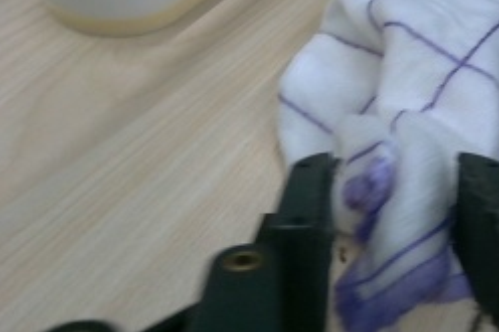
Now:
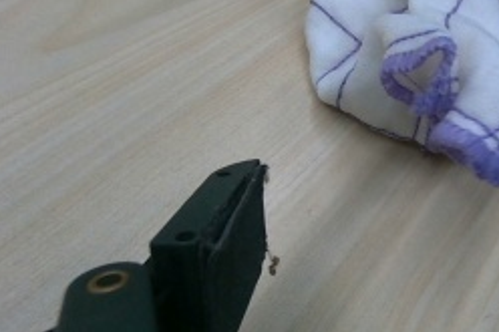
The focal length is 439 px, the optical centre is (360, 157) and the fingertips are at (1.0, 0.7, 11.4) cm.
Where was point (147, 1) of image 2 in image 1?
[94, 123]
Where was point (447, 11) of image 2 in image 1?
[418, 109]
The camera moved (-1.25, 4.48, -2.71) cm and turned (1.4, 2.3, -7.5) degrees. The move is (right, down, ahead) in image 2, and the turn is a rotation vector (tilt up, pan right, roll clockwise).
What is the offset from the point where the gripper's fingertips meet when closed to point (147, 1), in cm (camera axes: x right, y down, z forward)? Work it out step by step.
In image 1: (94, 123)
Lens distortion: small
Without the rotation = (94, 123) rotated by (-1.4, -2.3, 7.5) degrees = (76, 97)
Shift in y = 97 - 1 = 96 px
Pixels from centre = 97 - 157 = -60 px
Depth = (focal length × move down - pixels from centre × move ahead) / shift = (439 × 4.48 - (-60) × (-2.71)) / 96 = (1966.72 - 162.6) / 96 = 1804.12 / 96 = 18.8 cm
Right of the camera ≈ -9.3 cm
Down from the camera ≈ -6.8 cm
Offset = (right, down, depth) - fingertips = (-9.3, -6.8, 18.8) - (1.0, 0.7, 11.4) = (-10.3, -7.5, 7.4) cm
Would closing now pinch that exact spot? no
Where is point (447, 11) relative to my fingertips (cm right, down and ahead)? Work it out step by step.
In image 1: (418, 109)
Lens distortion: small
Without the rotation = (418, 109) rotated by (-1.4, -2.3, 7.5) degrees = (405, 127)
Shift in y = 127 - 11 = 116 px
Pixels from centre = 127 - 157 = -30 px
Depth = (focal length × move down - pixels from centre × move ahead) / shift = (439 × 4.48 - (-30) × (-2.71)) / 116 = (1966.72 - 81.3) / 116 = 1885.42 / 116 = 16.3 cm
Right of the camera = (x - centre x) × depth / focal length = (447 - 360) × 16.3 / 439 = 3.2 cm
Down from the camera = (y - centre y) × depth / focal length = (11 - 157) × 16.3 / 439 = -5.4 cm
Offset = (right, down, depth) - fingertips = (3.2, -5.4, 16.3) - (1.0, 0.7, 11.4) = (2.2, -6.1, 4.9) cm
Would closing now pinch that exact spot? no
